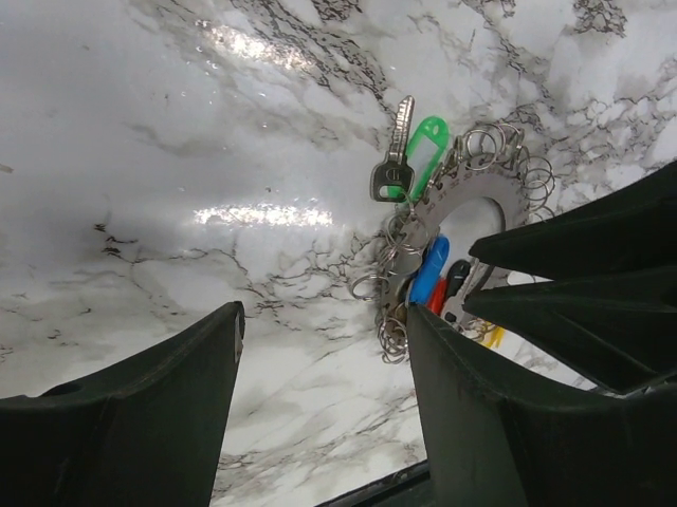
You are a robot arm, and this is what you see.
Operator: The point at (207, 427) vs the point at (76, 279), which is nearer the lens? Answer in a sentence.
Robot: The closer one is the point at (207, 427).
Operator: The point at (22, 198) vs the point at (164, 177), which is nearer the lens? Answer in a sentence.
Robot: The closer one is the point at (22, 198).
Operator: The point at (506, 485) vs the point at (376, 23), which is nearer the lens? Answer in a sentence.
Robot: The closer one is the point at (506, 485).
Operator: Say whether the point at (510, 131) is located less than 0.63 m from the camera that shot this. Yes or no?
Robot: Yes
